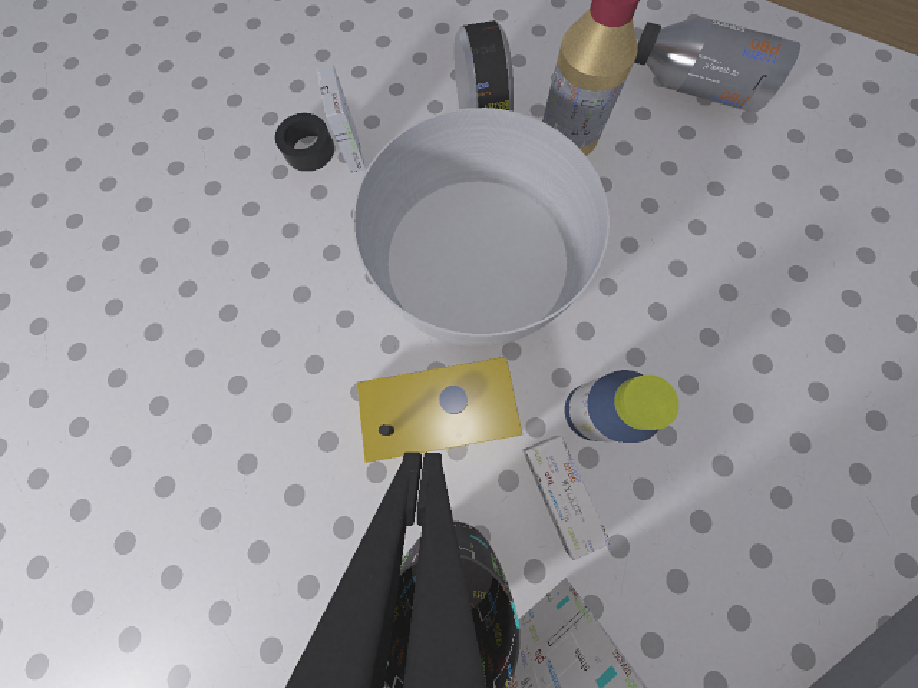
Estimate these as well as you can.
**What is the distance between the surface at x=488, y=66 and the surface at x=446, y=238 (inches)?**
5

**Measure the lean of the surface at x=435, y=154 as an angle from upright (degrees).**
7

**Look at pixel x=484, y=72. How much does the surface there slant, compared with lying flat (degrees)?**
35

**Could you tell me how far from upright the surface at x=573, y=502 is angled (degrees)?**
90

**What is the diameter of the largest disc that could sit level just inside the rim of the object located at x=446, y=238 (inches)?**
7

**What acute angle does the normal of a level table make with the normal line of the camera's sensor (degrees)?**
14

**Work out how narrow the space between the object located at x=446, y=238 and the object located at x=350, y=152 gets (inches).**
2

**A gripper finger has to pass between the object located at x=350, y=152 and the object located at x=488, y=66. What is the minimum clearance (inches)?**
4

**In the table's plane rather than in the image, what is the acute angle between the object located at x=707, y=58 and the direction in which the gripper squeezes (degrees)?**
21

